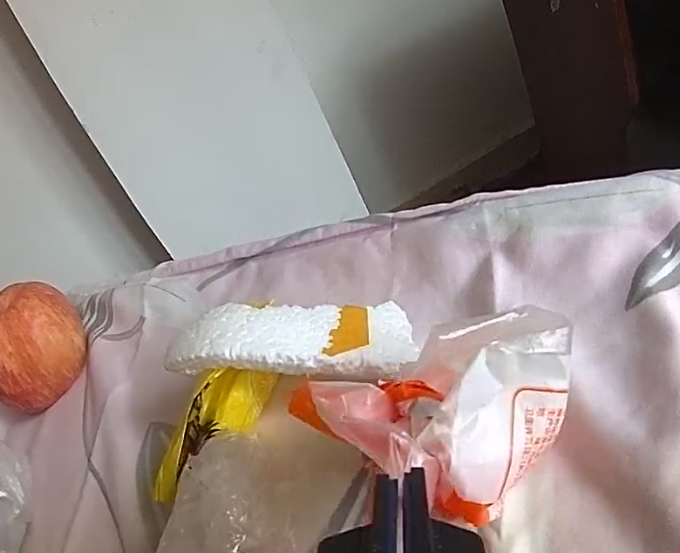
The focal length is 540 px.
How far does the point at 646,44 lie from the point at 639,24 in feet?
0.097

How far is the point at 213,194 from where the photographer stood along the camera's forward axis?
27.31 inches

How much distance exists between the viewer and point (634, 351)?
16.3 centimetres

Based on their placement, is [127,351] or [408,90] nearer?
[127,351]

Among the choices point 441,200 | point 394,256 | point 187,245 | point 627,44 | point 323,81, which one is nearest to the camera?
point 394,256

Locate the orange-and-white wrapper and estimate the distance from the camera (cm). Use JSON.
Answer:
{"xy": [480, 412], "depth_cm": 13.0}

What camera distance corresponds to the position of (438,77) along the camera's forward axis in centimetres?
103.4

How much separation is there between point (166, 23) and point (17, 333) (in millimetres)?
445

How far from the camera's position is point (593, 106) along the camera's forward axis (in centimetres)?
60.0

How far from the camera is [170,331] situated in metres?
0.300

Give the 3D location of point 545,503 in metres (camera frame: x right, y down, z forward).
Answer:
(0.062, 0.068, 0.143)

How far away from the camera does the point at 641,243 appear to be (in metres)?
0.193

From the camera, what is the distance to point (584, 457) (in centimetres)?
14.6

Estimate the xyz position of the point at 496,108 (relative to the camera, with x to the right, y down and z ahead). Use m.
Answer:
(0.336, -0.381, 1.120)

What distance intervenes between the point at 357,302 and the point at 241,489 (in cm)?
11.2

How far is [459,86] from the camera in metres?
1.060

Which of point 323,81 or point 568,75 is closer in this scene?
point 568,75

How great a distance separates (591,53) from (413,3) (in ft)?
1.627
